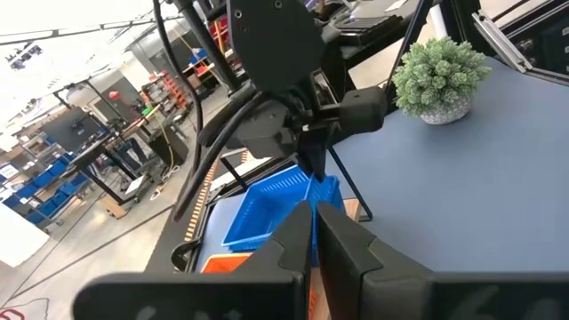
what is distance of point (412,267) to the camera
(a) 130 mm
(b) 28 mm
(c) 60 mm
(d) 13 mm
(c) 60 mm
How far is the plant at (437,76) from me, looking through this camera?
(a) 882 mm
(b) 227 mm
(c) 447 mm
(c) 447 mm
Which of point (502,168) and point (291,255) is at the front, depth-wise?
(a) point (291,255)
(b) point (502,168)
(a) point (291,255)
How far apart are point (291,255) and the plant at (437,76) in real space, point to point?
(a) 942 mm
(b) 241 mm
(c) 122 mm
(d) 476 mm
(d) 476 mm
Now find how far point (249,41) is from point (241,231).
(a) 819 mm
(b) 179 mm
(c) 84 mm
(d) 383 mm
(d) 383 mm
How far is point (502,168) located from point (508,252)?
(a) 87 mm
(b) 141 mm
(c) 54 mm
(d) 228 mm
(b) 141 mm
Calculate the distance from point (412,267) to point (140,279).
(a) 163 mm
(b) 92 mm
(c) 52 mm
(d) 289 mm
(c) 52 mm
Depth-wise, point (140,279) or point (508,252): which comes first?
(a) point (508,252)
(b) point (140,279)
(b) point (140,279)
